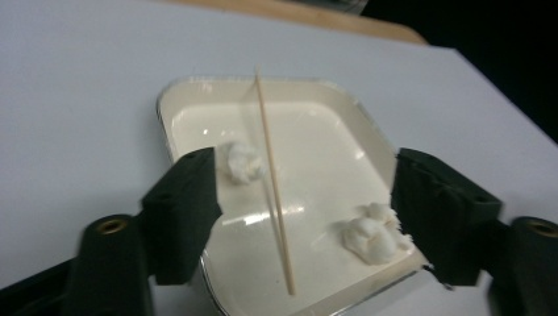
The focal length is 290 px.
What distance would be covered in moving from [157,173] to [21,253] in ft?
0.202

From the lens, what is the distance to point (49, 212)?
123mm

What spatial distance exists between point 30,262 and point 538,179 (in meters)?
0.413

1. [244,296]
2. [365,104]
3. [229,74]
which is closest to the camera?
[244,296]

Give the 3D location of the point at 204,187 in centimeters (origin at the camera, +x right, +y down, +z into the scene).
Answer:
(-2.2, 0.9, 8.5)

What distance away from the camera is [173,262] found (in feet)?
0.226

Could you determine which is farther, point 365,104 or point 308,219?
point 365,104

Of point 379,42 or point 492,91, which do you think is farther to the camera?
point 492,91

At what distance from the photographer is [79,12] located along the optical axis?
0.208 metres

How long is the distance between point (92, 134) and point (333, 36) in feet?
0.922

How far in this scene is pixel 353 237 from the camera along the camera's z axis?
0.156m

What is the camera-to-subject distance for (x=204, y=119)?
0.605ft

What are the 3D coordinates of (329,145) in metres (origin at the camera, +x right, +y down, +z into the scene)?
(0.037, -0.009, 0.211)

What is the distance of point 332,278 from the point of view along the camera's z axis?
14.8cm

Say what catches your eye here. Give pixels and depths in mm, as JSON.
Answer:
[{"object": "wooden stick", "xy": [275, 191], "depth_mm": 168}]

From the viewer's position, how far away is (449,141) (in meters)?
0.280

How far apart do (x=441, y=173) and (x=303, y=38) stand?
26.4 centimetres

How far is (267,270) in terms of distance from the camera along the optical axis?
13.9cm
